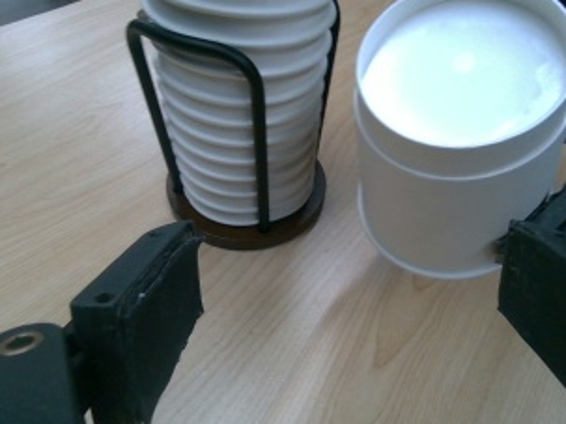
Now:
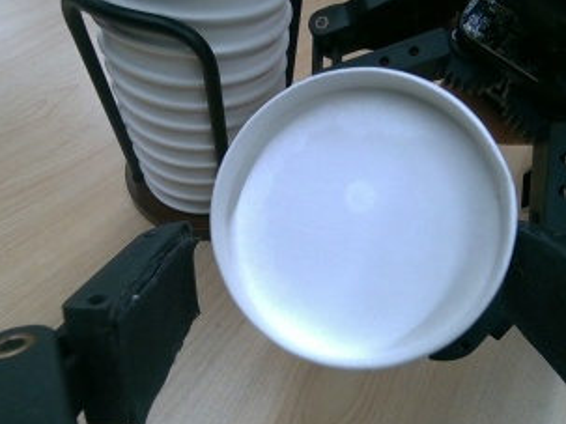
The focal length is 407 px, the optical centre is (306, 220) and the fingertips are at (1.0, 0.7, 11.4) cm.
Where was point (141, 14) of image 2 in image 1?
[196, 40]
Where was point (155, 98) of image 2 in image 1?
[203, 115]
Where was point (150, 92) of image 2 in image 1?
[198, 110]
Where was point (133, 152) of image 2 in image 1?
[176, 165]
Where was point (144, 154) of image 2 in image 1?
[187, 167]
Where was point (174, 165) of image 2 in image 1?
[215, 178]
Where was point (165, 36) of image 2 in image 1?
[218, 60]
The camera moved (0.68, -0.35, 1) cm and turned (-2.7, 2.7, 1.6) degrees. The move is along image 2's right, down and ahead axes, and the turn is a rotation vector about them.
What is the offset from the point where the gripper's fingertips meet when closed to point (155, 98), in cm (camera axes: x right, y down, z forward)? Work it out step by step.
Same point in image 1: (203, 115)
Lens distortion: small
Corrected for the turn = (203, 115) rotated by (2.7, -2.7, -1.6) degrees = (178, 96)
Parallax in x = 178 - 155 = 23 px
Pixels from centre = 178 - 306 = -128 px
Depth = (focal length * move right - pixels from centre * move ahead) / parallax = (407 * 0.68 - (-128) * 1) / 23 = (276.76 - (-128)) / 23 = 404.76 / 23 = 17.6 cm
Right of the camera = (x - centre x) * depth / focal length = (155 - 306) * 17.6 / 407 = -6.5 cm
Down from the camera = (y - centre y) * depth / focal length = (98 - 220) * 17.6 / 407 = -5.3 cm
Offset = (right, down, depth) - fingertips = (-6.5, -5.3, 17.6) - (1.0, 0.7, 11.4) = (-7.5, -6.0, 6.2) cm
Would closing now pinch that exact spot? no
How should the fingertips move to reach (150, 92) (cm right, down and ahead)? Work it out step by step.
Same point in image 1: (198, 110)
Lens distortion: small
Corrected for the turn = (198, 110) rotated by (2.7, -2.7, -1.6) degrees = (172, 91)
Parallax in x = 172 - 150 = 22 px
Pixels from centre = 172 - 306 = -134 px
Depth = (focal length * move right - pixels from centre * move ahead) / parallax = (407 * 0.68 - (-134) * 1) / 22 = (276.76 - (-134)) / 22 = 410.76 / 22 = 18.7 cm
Right of the camera = (x - centre x) * depth / focal length = (150 - 306) * 18.7 / 407 = -7.2 cm
Down from the camera = (y - centre y) * depth / focal length = (92 - 220) * 18.7 / 407 = -5.9 cm
Offset = (right, down, depth) - fingertips = (-7.2, -5.9, 18.7) - (1.0, 0.7, 11.4) = (-8.2, -6.6, 7.3) cm
Would closing now pinch that exact spot? no
